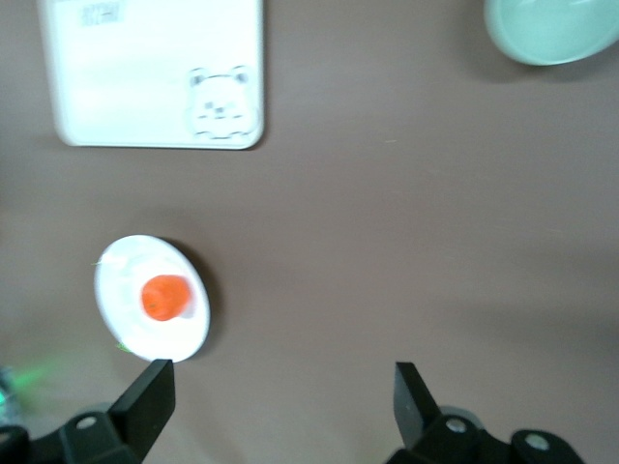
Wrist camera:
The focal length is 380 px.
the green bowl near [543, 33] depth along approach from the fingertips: 25cm
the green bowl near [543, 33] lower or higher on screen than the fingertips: higher
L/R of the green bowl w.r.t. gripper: right
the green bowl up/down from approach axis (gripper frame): up: 24cm
